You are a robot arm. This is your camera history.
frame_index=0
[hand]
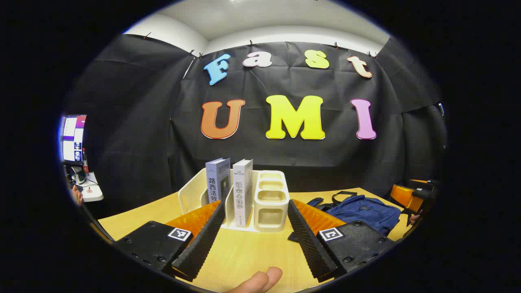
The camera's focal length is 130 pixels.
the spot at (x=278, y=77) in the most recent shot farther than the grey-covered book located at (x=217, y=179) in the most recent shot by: 13.9 inches.
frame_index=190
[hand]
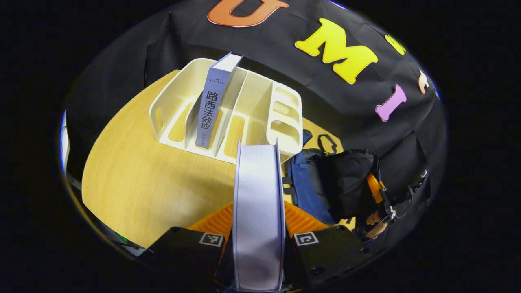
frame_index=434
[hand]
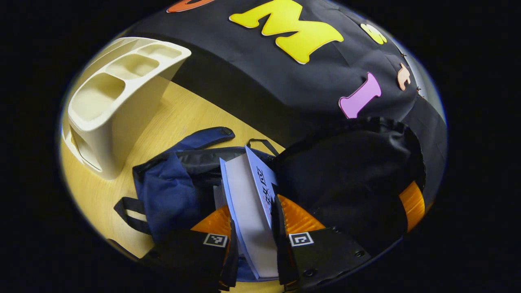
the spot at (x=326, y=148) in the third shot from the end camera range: 25.4 inches.
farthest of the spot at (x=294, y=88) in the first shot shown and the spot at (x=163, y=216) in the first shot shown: The spot at (x=294, y=88) in the first shot shown.
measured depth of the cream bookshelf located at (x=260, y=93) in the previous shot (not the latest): 14.5 inches.
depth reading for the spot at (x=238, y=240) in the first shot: 10.4 inches.
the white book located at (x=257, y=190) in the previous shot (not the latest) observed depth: 4.3 inches.
